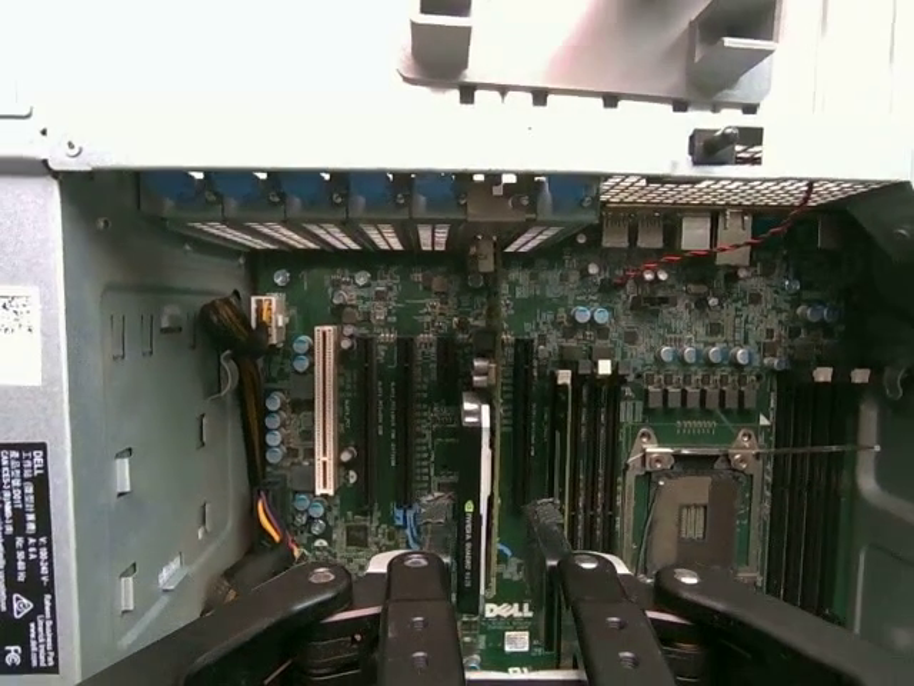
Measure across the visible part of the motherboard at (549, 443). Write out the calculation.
True size ~ 28.3 cm
Endpoints: (267, 469), (790, 421)
Size in pixels = sqrt((790 - 267)**2 + (469 - 421)**2) = 525 px
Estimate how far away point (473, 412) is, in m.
0.234
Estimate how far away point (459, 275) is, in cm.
29.5
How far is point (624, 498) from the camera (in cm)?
30.4
